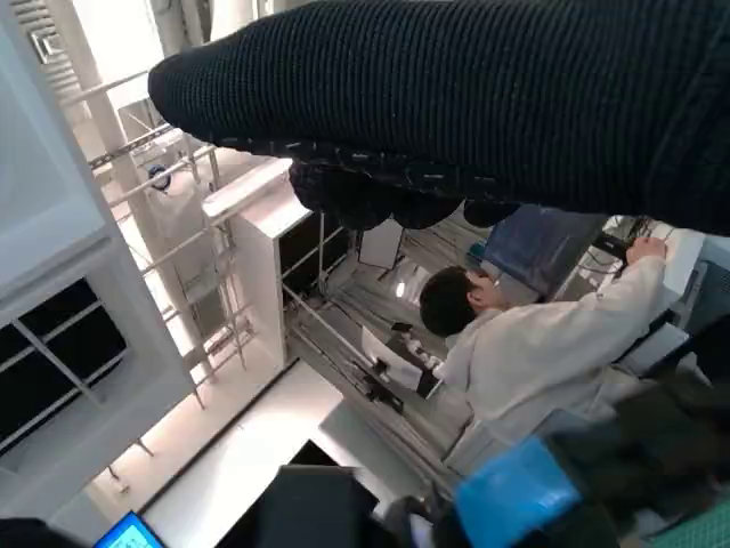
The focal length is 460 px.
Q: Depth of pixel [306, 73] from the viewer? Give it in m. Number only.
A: 0.068
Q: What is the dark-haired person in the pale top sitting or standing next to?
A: A desk with a monitor
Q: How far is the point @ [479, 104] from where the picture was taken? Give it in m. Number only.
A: 0.060
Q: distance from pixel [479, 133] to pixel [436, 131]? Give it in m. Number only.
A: 0.006
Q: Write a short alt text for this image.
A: Tilted view of a person in a light top working in a room, partly blocked by a black ribbed object.
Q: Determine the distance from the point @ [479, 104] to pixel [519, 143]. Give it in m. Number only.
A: 0.007
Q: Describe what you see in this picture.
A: A tilted indoor view shows a dark-haired person in a pale top reaching out an arm, with white shelving or cabinets and metal rails around them and a black ribbed object across the top of the frame.
